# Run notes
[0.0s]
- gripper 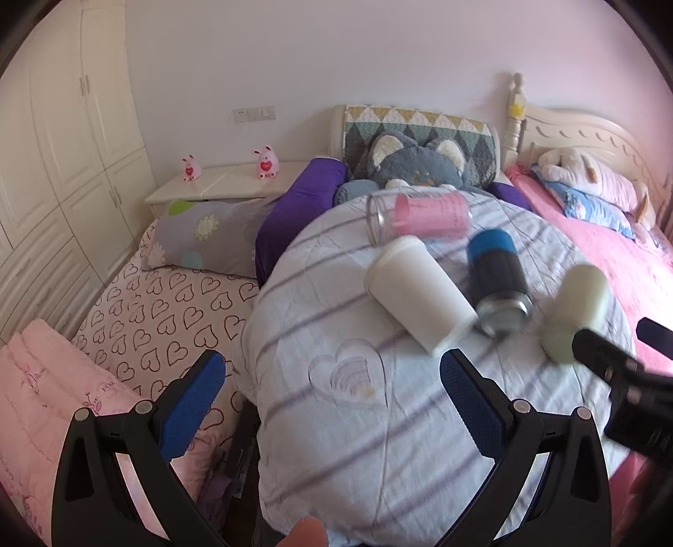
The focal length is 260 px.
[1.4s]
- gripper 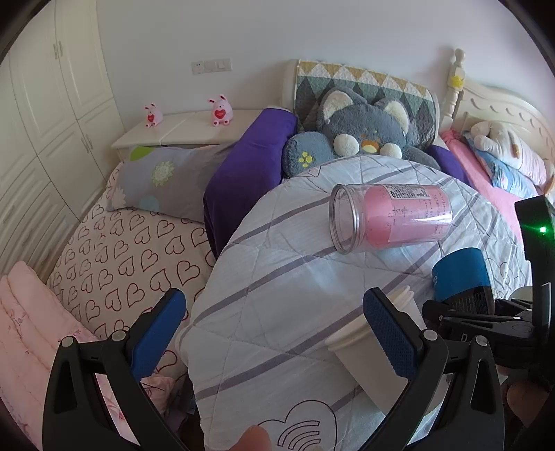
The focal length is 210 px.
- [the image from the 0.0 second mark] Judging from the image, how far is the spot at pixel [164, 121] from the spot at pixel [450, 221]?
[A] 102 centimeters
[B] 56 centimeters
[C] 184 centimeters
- C
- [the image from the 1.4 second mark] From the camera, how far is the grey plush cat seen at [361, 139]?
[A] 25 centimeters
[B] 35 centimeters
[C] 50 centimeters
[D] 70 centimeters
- D
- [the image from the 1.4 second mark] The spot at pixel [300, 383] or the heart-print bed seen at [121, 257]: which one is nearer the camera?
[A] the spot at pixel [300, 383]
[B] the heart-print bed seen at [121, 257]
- A
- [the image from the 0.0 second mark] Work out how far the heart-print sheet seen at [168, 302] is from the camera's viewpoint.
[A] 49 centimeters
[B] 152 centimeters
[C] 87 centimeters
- C
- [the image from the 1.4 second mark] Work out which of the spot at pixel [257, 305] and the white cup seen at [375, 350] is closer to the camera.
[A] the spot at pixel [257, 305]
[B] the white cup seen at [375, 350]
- B
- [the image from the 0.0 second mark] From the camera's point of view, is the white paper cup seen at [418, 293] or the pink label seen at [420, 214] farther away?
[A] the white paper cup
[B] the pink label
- B
